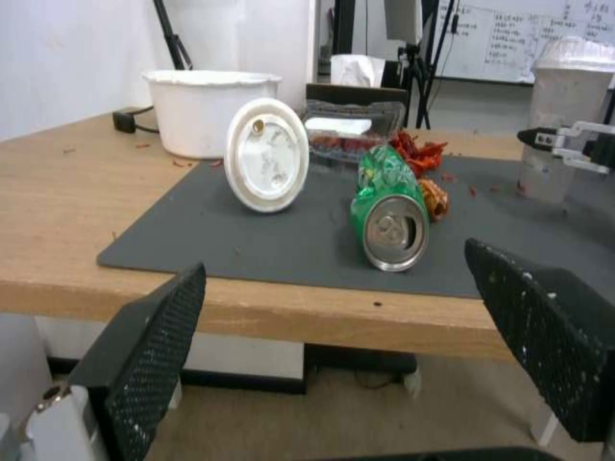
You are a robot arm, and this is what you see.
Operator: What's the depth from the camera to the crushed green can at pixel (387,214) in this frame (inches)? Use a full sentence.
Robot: The distance from the camera to the crushed green can at pixel (387,214) is 10.0 inches.
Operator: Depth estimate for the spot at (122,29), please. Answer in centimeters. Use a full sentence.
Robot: The spot at (122,29) sits 78.5 centimeters from the camera.
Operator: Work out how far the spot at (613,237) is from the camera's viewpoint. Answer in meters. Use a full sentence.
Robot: The spot at (613,237) appears at a camera distance of 0.339 meters.
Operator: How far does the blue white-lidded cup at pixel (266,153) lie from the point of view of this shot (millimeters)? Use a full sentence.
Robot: The blue white-lidded cup at pixel (266,153) appears at a camera distance of 325 millimeters.
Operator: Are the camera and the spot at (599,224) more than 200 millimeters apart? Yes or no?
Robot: Yes.
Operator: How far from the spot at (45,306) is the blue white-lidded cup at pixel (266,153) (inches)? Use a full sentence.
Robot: Measured in 3D, the distance from the blue white-lidded cup at pixel (266,153) to the spot at (45,306) is 8.3 inches.
